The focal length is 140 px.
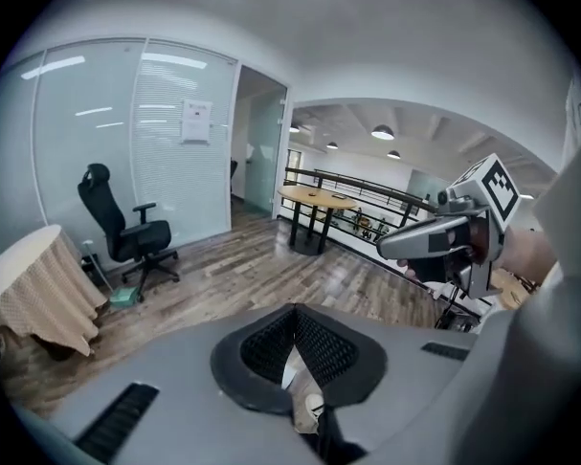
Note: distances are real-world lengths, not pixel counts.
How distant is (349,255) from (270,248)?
1112 millimetres

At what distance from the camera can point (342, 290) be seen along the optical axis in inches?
53.56

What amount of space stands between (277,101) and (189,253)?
266.8 cm

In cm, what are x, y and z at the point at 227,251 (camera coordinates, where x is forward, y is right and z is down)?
(167.8, -76.9, 22.7)

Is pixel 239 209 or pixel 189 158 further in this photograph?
pixel 239 209

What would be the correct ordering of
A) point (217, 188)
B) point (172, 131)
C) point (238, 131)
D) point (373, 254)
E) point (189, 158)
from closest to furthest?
point (172, 131)
point (189, 158)
point (217, 188)
point (373, 254)
point (238, 131)

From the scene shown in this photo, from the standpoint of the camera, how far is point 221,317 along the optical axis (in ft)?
3.112

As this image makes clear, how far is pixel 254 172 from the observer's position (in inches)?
107.78

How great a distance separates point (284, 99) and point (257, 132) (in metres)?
0.785

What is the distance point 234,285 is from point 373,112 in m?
4.257

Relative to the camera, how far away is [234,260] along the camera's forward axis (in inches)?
61.03

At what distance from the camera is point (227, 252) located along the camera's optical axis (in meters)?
1.658

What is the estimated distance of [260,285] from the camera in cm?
130.0

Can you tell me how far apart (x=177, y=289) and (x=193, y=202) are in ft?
3.357

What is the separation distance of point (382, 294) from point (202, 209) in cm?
235.6

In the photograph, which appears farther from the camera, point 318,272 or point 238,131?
point 238,131

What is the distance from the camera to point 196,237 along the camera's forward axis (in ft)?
5.711

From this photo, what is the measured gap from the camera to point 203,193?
1618 millimetres

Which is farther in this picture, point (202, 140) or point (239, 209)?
point (239, 209)

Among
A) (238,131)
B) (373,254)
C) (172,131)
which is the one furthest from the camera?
(238,131)

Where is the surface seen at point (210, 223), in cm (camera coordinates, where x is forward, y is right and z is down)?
(183.4, -109.7, -12.5)

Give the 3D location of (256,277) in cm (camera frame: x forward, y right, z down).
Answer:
(137.6, -33.1, 45.0)

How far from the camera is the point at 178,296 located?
3.288 ft
